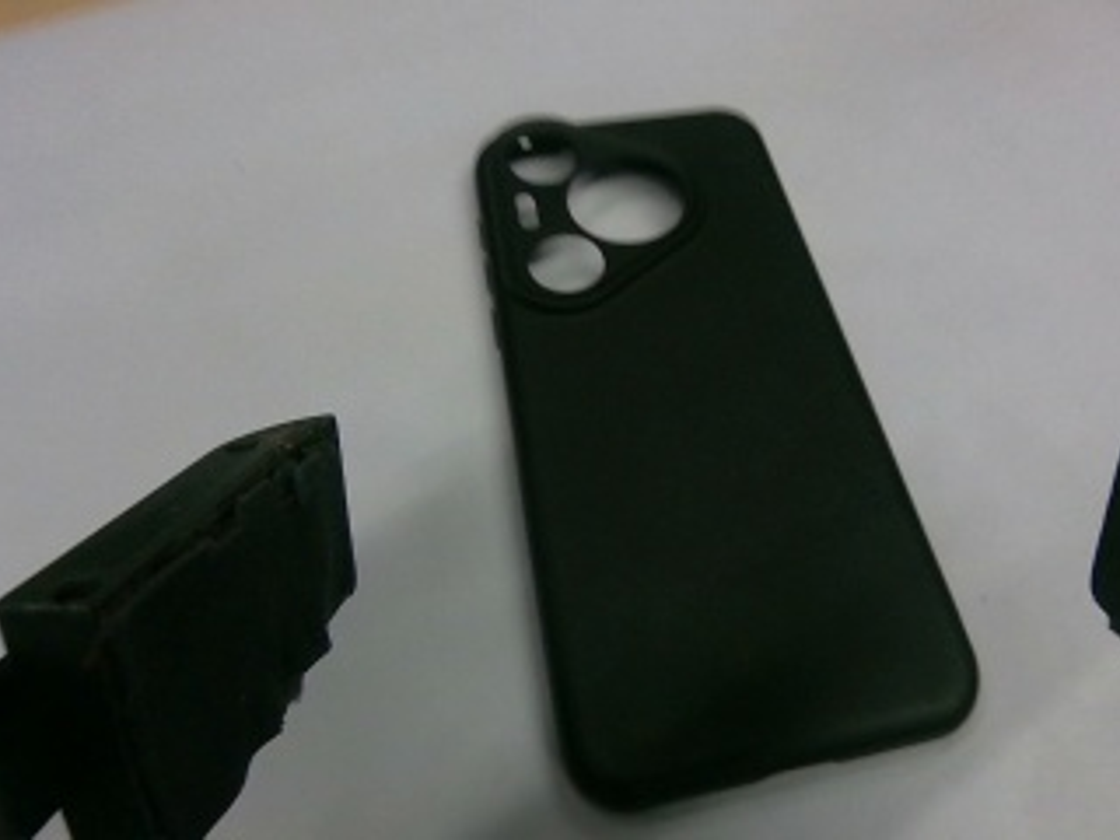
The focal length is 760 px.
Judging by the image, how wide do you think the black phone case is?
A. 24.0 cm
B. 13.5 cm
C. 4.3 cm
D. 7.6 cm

D. 7.6 cm

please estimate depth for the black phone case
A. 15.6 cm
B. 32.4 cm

A. 15.6 cm

